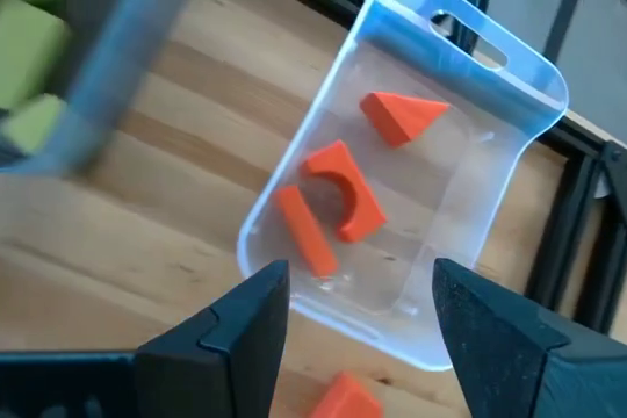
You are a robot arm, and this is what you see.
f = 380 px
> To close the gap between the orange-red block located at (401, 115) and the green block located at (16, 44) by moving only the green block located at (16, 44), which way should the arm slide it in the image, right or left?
right
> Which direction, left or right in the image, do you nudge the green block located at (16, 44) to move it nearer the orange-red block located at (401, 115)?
right
